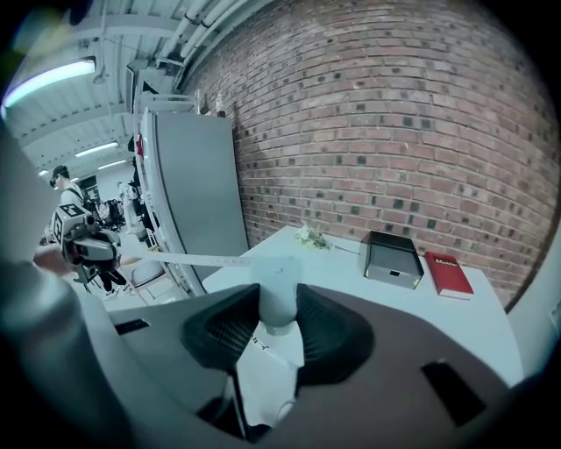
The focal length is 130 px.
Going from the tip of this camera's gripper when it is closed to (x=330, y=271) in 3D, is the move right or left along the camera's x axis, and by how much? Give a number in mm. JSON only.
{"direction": "right", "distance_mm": 196}

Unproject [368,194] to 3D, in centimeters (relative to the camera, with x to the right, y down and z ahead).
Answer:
(40.3, -12.5, 53.6)

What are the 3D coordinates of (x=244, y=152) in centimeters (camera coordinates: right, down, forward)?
(-25.9, -50.5, 88.3)

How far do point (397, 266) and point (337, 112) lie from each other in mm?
679

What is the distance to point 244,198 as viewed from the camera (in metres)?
1.06

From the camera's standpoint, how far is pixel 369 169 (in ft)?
1.63

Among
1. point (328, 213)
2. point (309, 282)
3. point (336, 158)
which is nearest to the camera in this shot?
point (309, 282)

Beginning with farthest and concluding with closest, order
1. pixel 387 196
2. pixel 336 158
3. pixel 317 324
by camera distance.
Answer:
pixel 336 158
pixel 387 196
pixel 317 324

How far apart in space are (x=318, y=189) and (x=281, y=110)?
499mm

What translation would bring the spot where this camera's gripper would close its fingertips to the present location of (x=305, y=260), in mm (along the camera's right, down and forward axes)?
(112, 114, 436)

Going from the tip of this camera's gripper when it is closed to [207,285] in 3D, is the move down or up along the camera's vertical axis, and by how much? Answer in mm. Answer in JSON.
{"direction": "down", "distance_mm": 188}

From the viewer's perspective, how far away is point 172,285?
1.23 m

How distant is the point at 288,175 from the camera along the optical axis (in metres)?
0.75

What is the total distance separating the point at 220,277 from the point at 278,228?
553mm

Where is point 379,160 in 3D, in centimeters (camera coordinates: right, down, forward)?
(42.3, -25.8, 45.7)

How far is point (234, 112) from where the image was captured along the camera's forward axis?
80.7 centimetres

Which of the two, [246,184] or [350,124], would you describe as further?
[246,184]

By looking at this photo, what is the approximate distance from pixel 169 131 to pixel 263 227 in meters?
0.88

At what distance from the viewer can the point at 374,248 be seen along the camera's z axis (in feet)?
1.54

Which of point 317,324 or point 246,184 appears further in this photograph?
point 246,184

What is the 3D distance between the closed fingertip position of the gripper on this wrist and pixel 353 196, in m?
0.62

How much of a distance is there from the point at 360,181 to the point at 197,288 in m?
1.19

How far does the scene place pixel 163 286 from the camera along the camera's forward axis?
1194mm

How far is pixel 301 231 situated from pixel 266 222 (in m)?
0.45

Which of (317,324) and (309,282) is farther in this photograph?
(309,282)

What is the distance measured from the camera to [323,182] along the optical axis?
65.0cm

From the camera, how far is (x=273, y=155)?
2.504 feet
